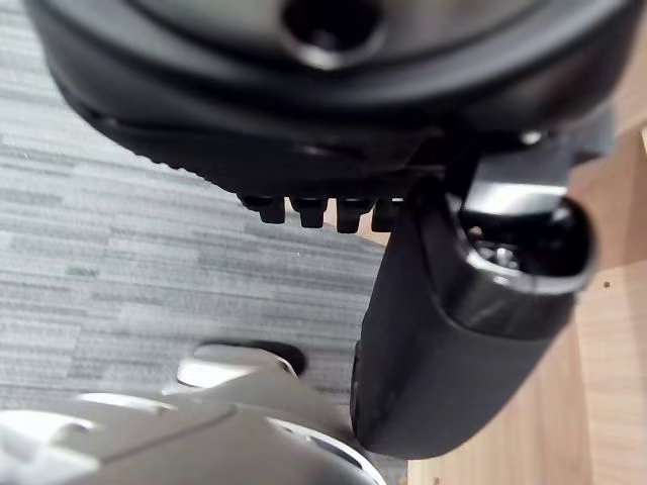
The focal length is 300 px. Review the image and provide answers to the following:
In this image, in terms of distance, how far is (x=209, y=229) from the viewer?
0.583 meters

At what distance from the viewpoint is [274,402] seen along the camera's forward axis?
0.195 metres

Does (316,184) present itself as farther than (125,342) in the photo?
No

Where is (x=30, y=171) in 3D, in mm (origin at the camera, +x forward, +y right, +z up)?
(534, -553, 158)

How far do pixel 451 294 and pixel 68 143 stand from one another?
0.766m

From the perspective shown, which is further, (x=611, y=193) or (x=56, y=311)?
(x=56, y=311)

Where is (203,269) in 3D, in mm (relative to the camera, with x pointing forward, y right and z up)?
(562, -249, -20)

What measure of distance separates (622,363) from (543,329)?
73.4 cm

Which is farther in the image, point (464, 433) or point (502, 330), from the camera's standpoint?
point (464, 433)

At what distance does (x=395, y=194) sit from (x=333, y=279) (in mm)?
551

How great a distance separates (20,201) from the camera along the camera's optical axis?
0.517 meters

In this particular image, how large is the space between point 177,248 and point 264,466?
54.1 cm

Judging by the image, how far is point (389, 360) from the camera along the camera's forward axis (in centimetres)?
6.4

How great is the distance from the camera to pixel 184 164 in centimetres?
6.1

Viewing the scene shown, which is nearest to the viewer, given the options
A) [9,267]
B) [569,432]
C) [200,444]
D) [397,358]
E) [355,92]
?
[355,92]

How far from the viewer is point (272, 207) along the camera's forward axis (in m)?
0.115

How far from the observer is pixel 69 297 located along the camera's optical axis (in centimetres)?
50.0

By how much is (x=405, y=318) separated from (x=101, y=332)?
60.9 centimetres

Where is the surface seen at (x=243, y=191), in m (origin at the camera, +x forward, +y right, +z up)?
(0.074, -0.023, 0.017)

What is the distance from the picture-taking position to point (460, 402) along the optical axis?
2.37 inches

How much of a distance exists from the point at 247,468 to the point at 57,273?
0.603m

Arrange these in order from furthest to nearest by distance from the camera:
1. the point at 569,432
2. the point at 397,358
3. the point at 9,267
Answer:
the point at 569,432 > the point at 9,267 > the point at 397,358

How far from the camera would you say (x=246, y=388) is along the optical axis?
215 millimetres
